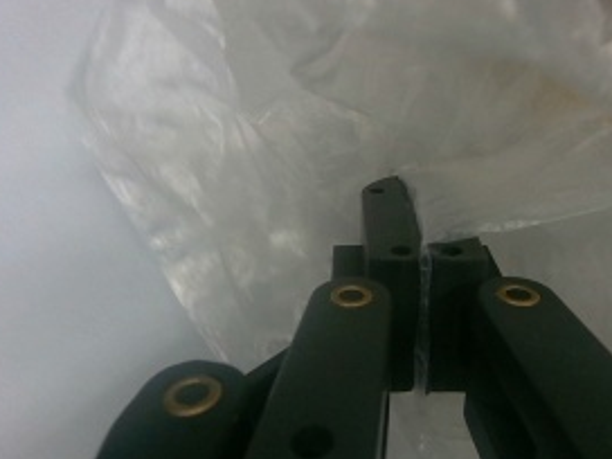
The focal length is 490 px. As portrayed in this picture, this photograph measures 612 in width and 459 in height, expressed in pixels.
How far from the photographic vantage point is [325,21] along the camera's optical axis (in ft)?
0.418

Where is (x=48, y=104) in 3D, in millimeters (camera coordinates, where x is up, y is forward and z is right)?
(30, 127, -61)

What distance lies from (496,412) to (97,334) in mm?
81

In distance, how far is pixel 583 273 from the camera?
0.126 meters

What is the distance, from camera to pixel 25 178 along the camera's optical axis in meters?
0.120

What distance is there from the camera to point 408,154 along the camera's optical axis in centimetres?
12.2

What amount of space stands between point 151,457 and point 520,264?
0.105 m

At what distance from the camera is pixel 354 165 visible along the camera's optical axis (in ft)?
0.397

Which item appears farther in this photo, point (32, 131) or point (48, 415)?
point (32, 131)

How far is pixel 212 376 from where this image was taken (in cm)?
6.6

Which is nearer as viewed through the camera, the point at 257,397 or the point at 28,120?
the point at 257,397

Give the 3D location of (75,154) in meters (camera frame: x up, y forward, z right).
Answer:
(0.017, 0.120, -0.052)

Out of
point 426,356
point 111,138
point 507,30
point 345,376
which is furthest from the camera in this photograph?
point 507,30

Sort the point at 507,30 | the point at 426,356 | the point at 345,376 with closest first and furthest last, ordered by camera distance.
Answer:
the point at 345,376, the point at 426,356, the point at 507,30

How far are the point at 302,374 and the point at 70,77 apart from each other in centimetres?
10.1

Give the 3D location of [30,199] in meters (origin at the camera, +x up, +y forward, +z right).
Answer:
(0.007, 0.118, -0.061)

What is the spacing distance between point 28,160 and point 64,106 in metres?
0.015

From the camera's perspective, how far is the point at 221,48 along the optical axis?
12.6cm

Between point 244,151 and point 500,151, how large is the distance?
0.223ft

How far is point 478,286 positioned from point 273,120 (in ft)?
0.225

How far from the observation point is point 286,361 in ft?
0.213

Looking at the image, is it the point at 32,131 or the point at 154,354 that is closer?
the point at 154,354

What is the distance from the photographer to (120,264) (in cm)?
10.7
